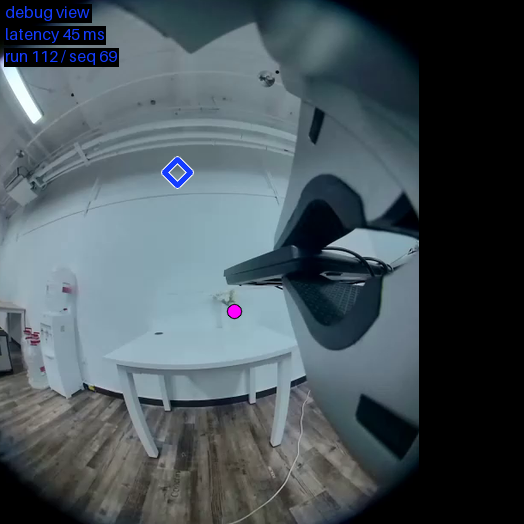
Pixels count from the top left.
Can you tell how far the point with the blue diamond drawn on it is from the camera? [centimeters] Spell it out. one hundred fifty-nine centimetres
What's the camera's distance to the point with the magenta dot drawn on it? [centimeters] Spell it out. one hundred twelve centimetres
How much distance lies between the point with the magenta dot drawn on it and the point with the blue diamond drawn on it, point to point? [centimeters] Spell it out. one hundred ninety centimetres
